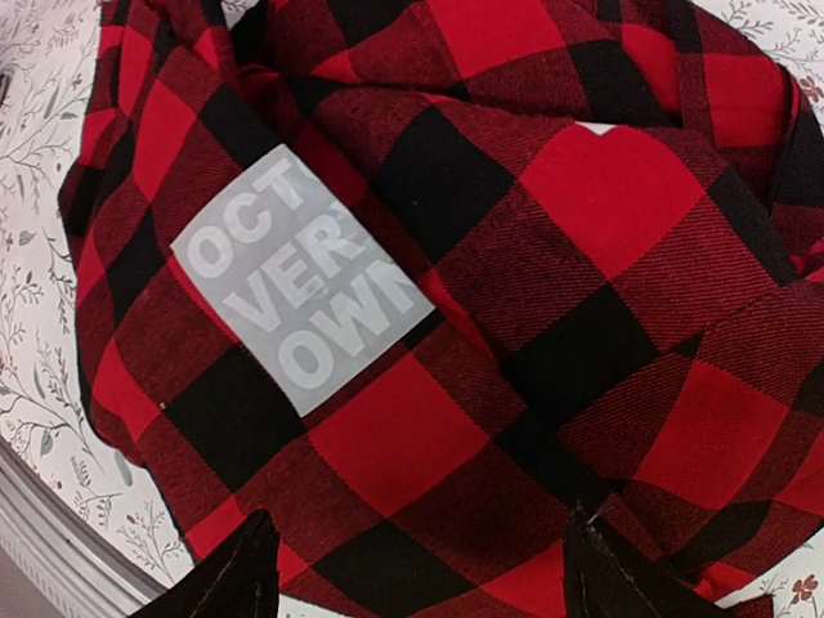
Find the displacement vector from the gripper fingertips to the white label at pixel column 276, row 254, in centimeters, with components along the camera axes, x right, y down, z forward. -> (-4.2, -6.8, 3.2)
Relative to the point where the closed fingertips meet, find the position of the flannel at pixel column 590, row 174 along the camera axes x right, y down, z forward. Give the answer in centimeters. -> (4.3, -8.6, 0.8)
